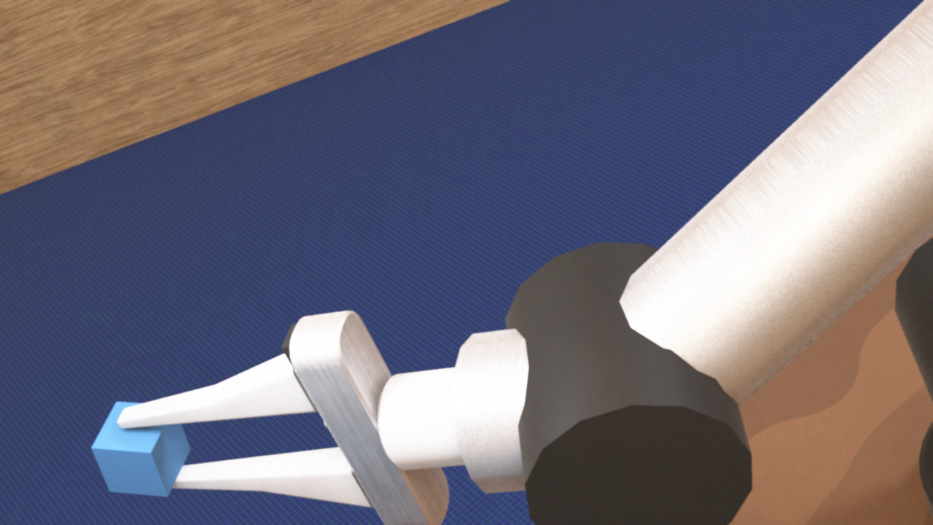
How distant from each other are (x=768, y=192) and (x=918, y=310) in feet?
0.66

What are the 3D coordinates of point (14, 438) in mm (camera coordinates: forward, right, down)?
(2506, -731, 284)

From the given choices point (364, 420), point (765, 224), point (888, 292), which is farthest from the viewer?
point (888, 292)

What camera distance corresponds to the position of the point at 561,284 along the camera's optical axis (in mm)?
726

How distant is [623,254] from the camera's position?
28.84 inches

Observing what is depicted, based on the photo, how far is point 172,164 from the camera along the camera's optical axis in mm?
2957

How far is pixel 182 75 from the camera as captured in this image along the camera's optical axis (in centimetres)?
298.3

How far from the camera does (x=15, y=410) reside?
2561 mm

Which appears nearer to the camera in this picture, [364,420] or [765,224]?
[765,224]

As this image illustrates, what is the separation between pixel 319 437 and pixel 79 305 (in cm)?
69.5

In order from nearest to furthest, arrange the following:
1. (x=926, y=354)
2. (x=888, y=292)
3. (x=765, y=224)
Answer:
(x=765, y=224)
(x=926, y=354)
(x=888, y=292)

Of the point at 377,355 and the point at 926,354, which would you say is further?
the point at 926,354

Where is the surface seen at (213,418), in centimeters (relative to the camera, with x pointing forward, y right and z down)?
(79.4, -12.9, 8.0)

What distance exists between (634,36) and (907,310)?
188.7 centimetres

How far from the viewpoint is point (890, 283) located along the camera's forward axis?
1.06 m

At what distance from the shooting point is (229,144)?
293.2cm

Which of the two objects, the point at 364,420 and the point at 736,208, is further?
the point at 364,420

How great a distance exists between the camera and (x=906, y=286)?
2.799ft

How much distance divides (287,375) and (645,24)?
204.5 cm

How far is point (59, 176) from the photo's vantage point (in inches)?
121.54

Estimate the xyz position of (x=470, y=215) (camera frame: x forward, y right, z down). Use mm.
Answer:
(2490, 6, -75)

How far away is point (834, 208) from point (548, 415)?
0.15 meters

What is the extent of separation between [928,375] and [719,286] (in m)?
0.20
